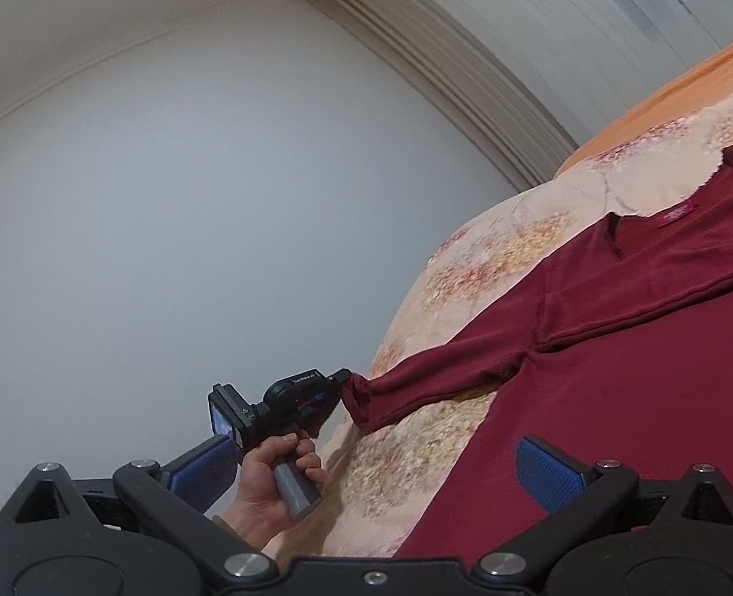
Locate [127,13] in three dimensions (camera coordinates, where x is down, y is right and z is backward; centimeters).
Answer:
(-156.9, -128.8, -173.5)

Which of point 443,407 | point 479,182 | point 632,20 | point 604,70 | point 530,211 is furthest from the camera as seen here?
point 479,182

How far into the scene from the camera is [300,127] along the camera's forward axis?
6.947 ft

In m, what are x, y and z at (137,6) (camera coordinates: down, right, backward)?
(-1.618, -1.243, -1.758)

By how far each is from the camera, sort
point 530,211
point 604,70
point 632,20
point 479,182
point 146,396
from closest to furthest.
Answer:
point 530,211, point 146,396, point 632,20, point 604,70, point 479,182

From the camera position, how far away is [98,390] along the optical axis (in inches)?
50.48

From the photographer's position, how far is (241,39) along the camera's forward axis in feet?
7.17

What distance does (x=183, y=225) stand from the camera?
164.4cm

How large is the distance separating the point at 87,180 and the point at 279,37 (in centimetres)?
151.8

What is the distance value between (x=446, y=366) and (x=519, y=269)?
177mm

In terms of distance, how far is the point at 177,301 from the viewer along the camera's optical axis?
5.019ft

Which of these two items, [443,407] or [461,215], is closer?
[443,407]

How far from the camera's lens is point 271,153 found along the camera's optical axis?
6.486 ft

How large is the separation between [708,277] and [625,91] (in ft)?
7.94

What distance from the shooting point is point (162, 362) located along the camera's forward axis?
4.674ft

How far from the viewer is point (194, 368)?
147.1cm

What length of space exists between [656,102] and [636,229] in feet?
3.00

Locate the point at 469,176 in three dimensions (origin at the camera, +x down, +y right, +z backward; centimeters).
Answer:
(-76.8, 63.7, -263.1)

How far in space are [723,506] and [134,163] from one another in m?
2.00

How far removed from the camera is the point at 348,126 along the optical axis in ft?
7.51

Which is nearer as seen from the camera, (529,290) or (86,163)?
(529,290)

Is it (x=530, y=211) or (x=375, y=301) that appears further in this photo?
(x=375, y=301)

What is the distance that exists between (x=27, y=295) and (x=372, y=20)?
2.61 meters
